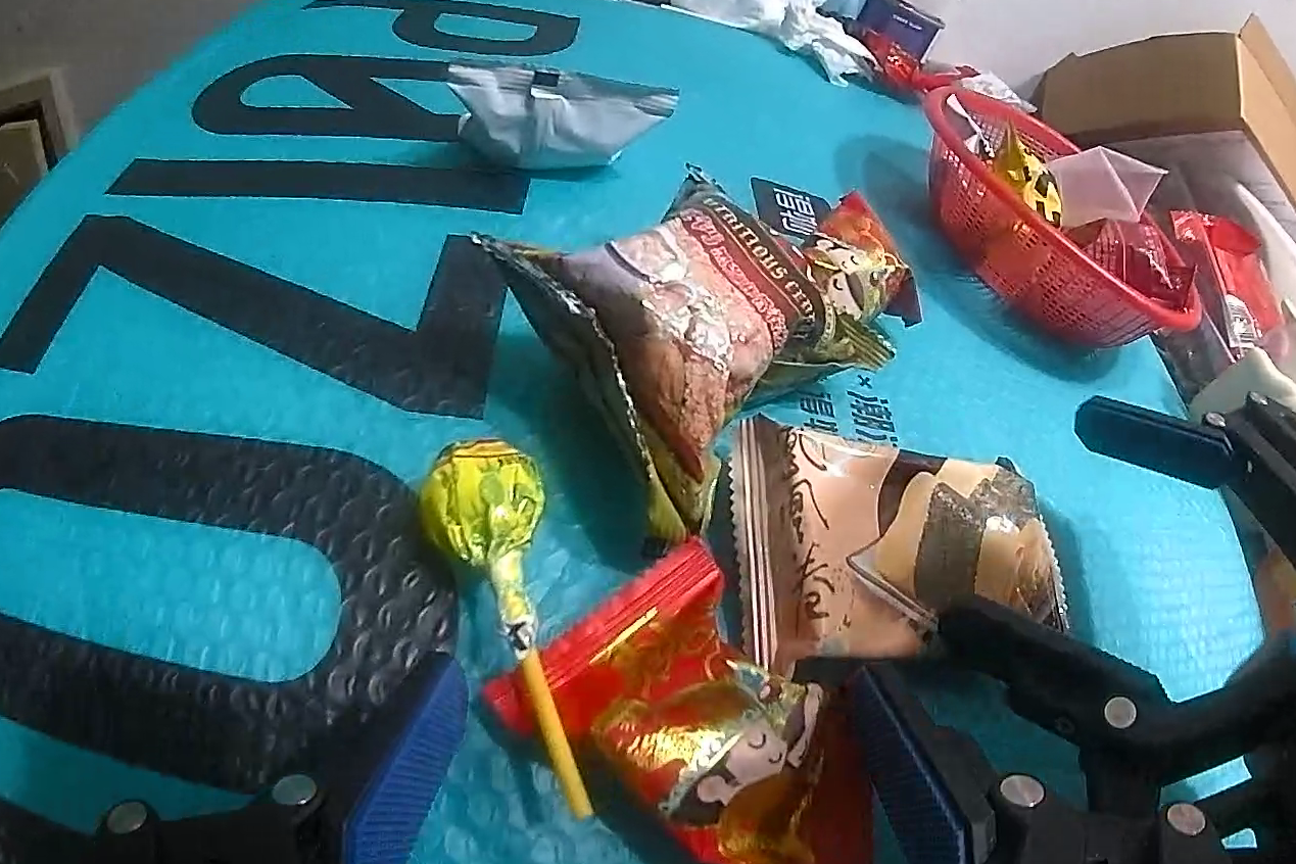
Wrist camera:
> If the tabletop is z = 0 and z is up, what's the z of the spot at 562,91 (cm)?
3.7
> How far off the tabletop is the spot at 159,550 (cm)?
0.0
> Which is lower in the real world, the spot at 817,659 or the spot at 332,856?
spot at 817,659
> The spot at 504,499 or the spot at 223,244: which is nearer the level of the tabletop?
spot at 223,244
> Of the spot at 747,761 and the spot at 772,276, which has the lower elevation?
spot at 747,761
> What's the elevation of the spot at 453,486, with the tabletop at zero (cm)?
2.3
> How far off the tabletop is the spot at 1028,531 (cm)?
2.4
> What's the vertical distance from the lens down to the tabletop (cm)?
13.0
